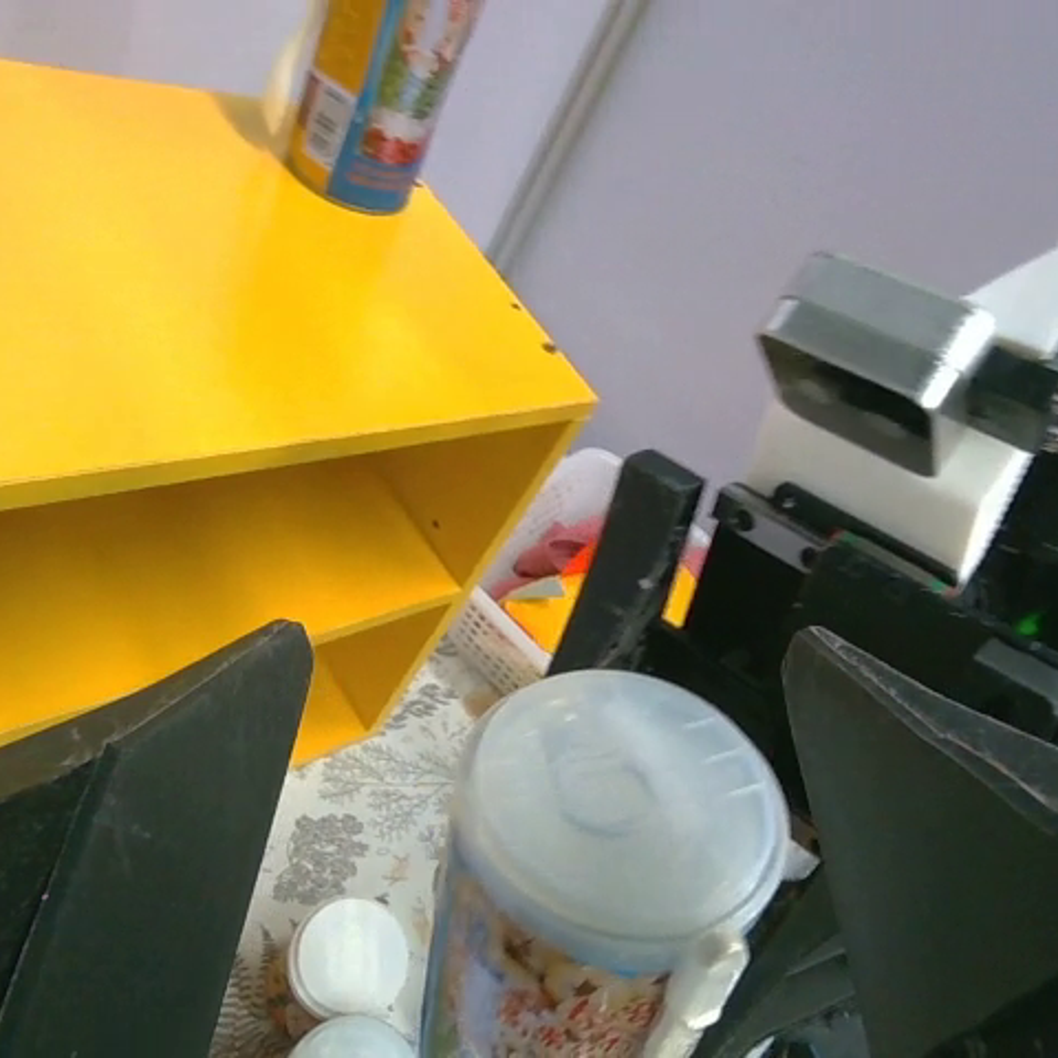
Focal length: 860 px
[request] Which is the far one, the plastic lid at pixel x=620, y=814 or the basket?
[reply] basket
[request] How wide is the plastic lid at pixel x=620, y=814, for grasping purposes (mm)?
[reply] 62
